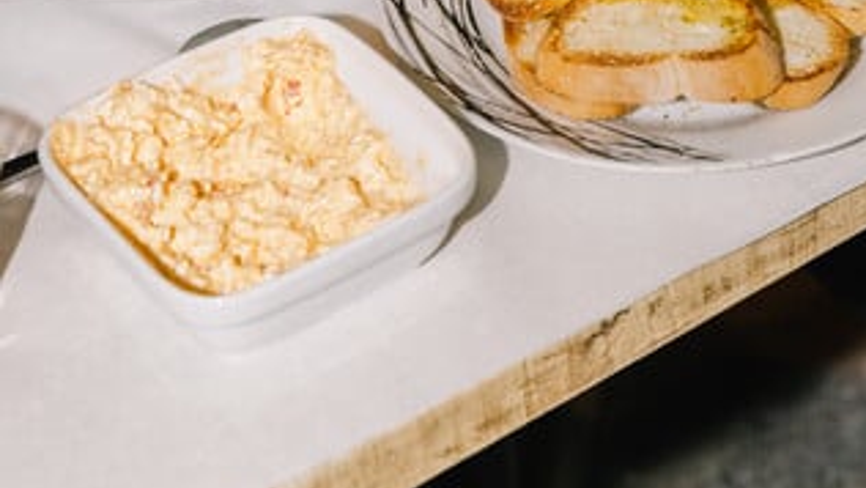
> Between the white square bowl at (x=343, y=261) and the white plate at (x=691, y=127), how far is it? Give it in feet.
Approximately 0.6 feet.
> How far off is pixel (x=661, y=201) from pixel (x=61, y=371)? Give it in feet.
Approximately 0.8 feet.
> Q: distance between pixel (x=116, y=154) and pixel (x=516, y=379)? Give it in feet.
Approximately 0.6 feet.
